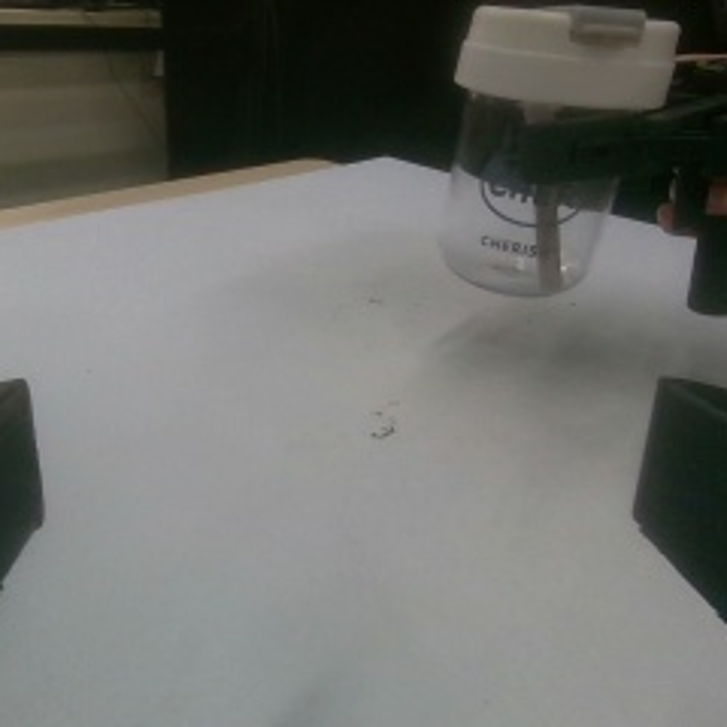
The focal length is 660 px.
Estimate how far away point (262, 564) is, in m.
0.202
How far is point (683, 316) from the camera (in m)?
0.392
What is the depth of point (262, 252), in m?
0.440
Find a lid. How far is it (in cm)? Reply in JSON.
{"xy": [583, 56], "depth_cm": 23.5}
